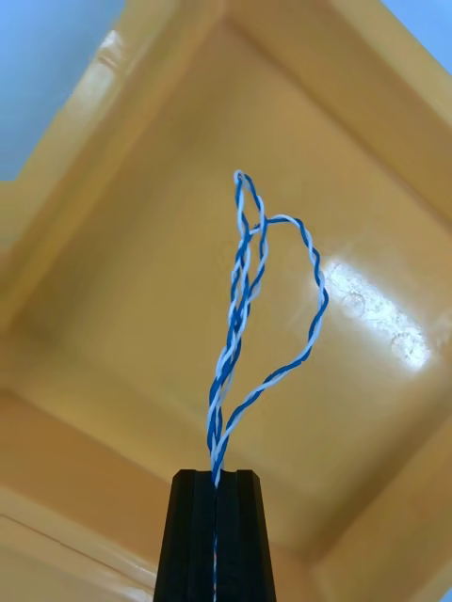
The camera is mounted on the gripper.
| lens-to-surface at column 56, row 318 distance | 240 millimetres |
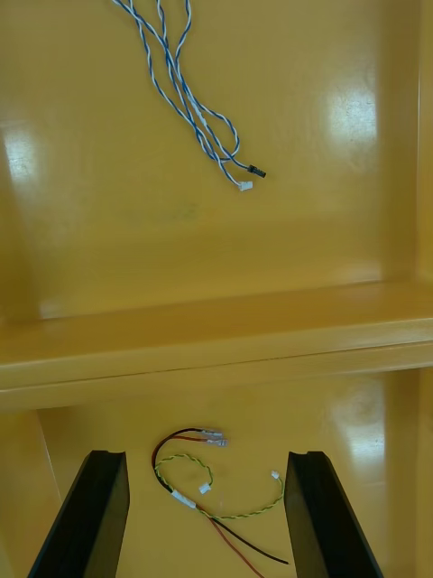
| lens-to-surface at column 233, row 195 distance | 240 millimetres |
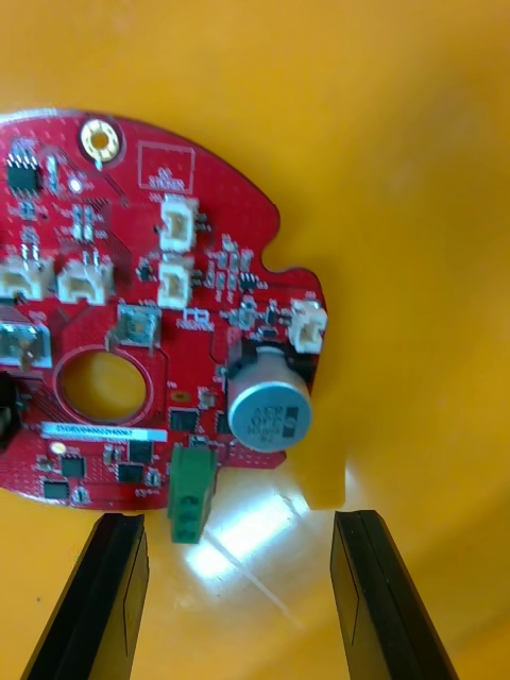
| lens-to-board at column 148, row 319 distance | 83 millimetres |
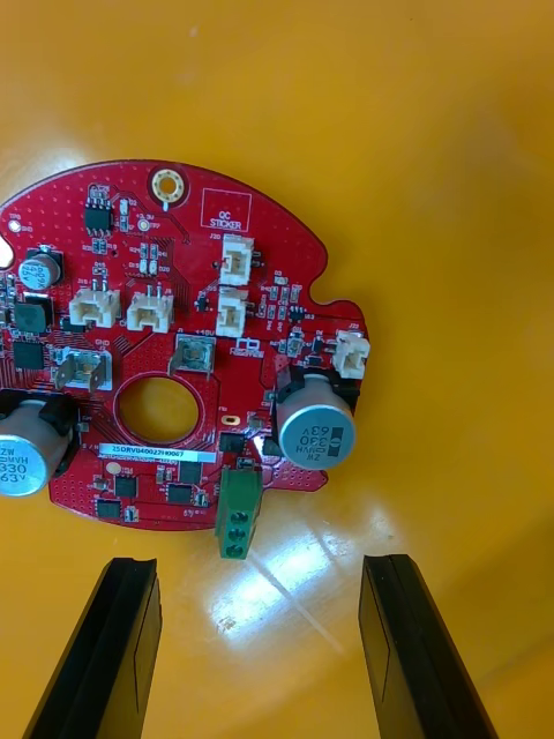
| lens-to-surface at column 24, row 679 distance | 135 millimetres |
